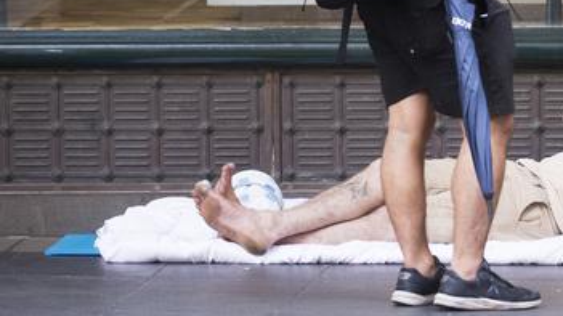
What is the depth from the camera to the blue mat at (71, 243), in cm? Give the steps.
Edge pixels: (44, 250), (99, 250)
Real size across the line of sight ≈ 20.9 cm
Size in the image = 99 − 44 = 55 px
Focal length ≈ 4130 px
Distance = focal length × real size ÷ size in the image = 4130 × 20.9 ÷ 55 = 1569.4 cm
